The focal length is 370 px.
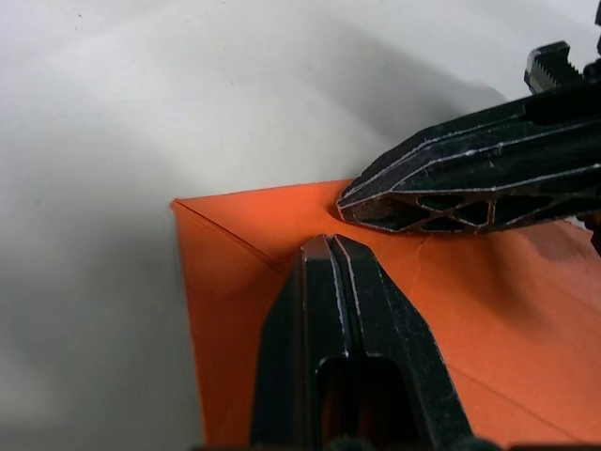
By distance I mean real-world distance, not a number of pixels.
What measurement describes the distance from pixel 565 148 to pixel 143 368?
107mm

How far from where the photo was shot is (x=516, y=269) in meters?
0.114

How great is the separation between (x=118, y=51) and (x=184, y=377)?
0.354 feet

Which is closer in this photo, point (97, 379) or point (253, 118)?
point (97, 379)

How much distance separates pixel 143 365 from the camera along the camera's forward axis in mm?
80

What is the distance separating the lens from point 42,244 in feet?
0.289

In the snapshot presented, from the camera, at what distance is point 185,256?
93 millimetres

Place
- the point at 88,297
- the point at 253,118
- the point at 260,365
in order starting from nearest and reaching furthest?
the point at 260,365 < the point at 88,297 < the point at 253,118

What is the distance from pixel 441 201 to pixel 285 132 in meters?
0.056

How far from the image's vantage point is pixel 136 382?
7.8 centimetres

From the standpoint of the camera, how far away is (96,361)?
3.13 inches

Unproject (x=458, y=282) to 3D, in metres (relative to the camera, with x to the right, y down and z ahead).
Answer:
(0.046, 0.017, 0.107)

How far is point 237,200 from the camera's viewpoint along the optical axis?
10.5 centimetres

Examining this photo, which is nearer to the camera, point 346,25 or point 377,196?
point 377,196

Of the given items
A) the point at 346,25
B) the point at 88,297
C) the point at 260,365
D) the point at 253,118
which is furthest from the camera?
the point at 346,25

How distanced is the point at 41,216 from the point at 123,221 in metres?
0.019

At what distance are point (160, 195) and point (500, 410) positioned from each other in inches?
4.08

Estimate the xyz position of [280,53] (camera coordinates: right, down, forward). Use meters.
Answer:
(-0.008, -0.067, 0.144)

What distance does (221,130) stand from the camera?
0.118 meters

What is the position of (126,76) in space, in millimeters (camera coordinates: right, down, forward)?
(-57, -48, 119)

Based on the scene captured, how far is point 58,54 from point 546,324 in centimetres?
17.2

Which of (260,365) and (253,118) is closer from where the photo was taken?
(260,365)

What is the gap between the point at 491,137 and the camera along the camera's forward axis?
3.50 inches
